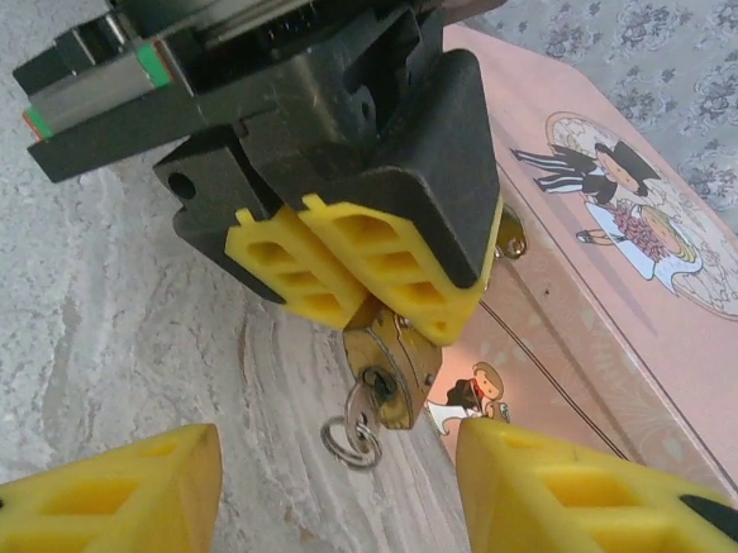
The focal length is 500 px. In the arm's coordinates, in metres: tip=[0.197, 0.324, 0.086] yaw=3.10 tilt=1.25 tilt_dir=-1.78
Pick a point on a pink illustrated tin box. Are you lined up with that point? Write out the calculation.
Pink illustrated tin box: at (612, 271)
Spot straight below the gripper: (227, 538)
Gap right in the image ≈ 0.091 m
Gap up in the image ≈ 0.067 m
Image right, in the arm's axes = (cos(yaw), sin(yaw)) = (cos(3.10), sin(3.10)) = (-0.999, 0.042)
Image up, in the arm's axes = (-sin(yaw), cos(yaw)) = (-0.042, -0.999)
Move = gap right × image right + gap up × image up = 0.091 × (-0.999, 0.042) + 0.067 × (-0.042, -0.999) = (-0.094, -0.063) m
New position = tip + move = (0.197, 0.324) + (-0.094, -0.063) = (0.103, 0.261) m
Length of the move = √((-0.094)² + (-0.063)²) = 0.113 m
Lined up (within 0.02 m)? 0.113 ≥ 0.02, so no
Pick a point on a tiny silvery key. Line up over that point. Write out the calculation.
Tiny silvery key: at (366, 408)
Spot straight below the gripper: (227, 538)
Gap right in the image ≈ 0.014 m
Gap up in the image ≈ 0.017 m
Image right, in the arm's axes = (cos(yaw), sin(yaw)) = (cos(3.10), sin(3.10)) = (-0.999, 0.042)
Image up, in the arm's axes = (-sin(yaw), cos(yaw)) = (-0.042, -0.999)
Move = gap right × image right + gap up × image up = 0.014 × (-0.999, 0.042) + 0.017 × (-0.042, -0.999) = (-0.015, -0.016) m
New position = tip + move = (0.197, 0.324) + (-0.015, -0.016) = (0.182, 0.308) m
Length of the move = √((-0.015)² + (-0.016)²) = 0.022 m
Lined up before moving (within 0.02 m)? 0.022 ≥ 0.02, so no
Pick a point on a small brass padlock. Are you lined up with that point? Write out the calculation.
Small brass padlock: at (394, 372)
Spot straight below the gripper: (227, 538)
Gap right in the image ≈ 0.015 m
Gap up in the image ≈ 0.021 m
Image right, in the arm's axes = (cos(yaw), sin(yaw)) = (cos(3.10), sin(3.10)) = (-0.999, 0.042)
Image up, in the arm's axes = (-sin(yaw), cos(yaw)) = (-0.042, -0.999)
Move = gap right × image right + gap up × image up = 0.015 × (-0.999, 0.042) + 0.021 × (-0.042, -0.999) = (-0.016, -0.020) m
New position = tip + move = (0.197, 0.324) + (-0.016, -0.020) = (0.181, 0.304) m
Length of the move = √((-0.016)² + (-0.020)²) = 0.026 m
Lined up (within 0.02 m)? 0.026 ≥ 0.02, so no
